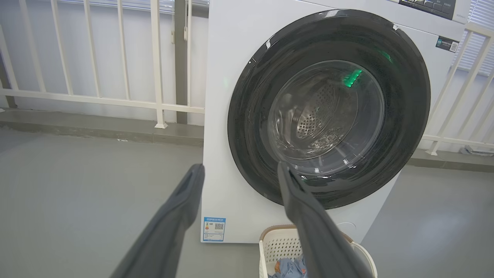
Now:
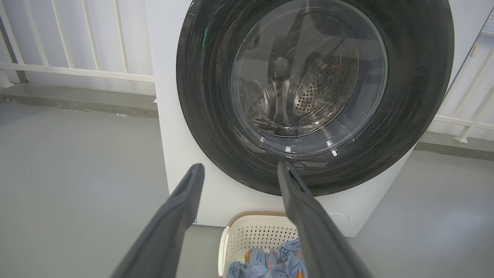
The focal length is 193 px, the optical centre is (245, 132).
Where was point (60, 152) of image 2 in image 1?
[67, 180]
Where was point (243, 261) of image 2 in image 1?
[272, 273]
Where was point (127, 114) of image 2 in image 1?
[129, 139]
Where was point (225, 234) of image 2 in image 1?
[261, 250]
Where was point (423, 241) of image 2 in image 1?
[414, 242]
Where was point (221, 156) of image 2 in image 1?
[256, 178]
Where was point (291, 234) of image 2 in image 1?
hidden
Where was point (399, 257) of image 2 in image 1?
[398, 258]
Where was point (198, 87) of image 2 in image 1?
[244, 122]
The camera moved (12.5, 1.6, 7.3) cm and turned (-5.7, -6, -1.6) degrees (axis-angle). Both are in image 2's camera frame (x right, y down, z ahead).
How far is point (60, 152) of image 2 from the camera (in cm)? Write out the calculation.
Match in image 1: (67, 180)
Lens distortion: too large to triangulate
Depth by eye ≈ 79.2 cm
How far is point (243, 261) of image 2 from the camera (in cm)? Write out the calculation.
Match in image 1: (272, 273)
Lens distortion: small
Without the rotation = (272, 273) rotated by (5.7, 6, 1.6) degrees = (287, 249)
Parallax in x = 287 - 243 = 44 px
Pixels from centre = 287 - 245 = 42 px
Depth = (focal length · move right - pixels from centre · move ahead) / parallax = (193 · 12.5 - 42 · 7.3) / 44 = (2412.5 - 306.6) / 44 = 2105.9 / 44 = 47.9 cm
